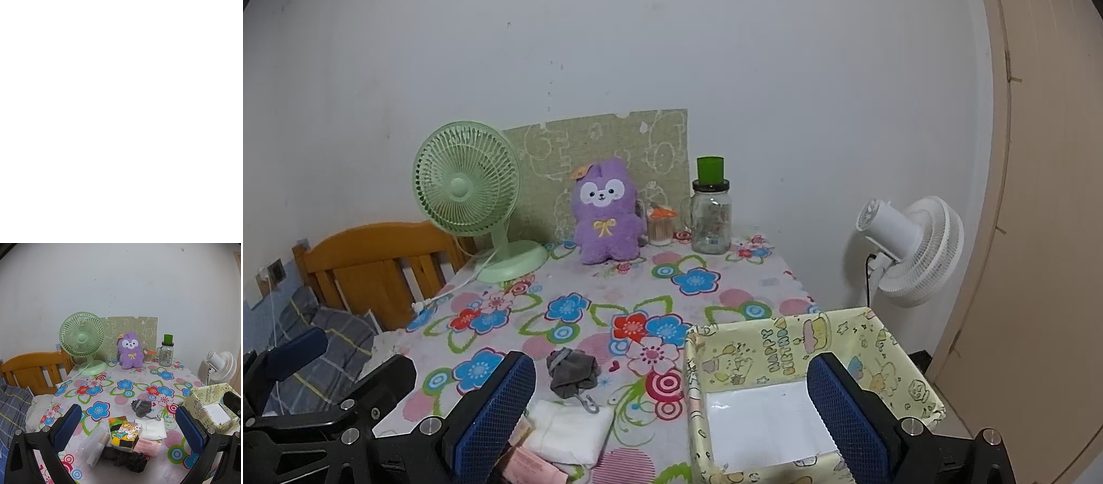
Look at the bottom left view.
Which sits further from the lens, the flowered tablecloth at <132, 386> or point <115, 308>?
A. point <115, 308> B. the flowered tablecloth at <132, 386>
A
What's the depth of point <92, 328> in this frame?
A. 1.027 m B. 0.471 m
B
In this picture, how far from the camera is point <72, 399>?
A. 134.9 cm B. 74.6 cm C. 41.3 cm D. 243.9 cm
C
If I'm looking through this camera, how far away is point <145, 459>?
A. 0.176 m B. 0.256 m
A
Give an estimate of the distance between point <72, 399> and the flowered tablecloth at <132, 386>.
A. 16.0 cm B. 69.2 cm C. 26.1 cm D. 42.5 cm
C
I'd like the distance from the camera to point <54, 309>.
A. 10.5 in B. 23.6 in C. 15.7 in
B
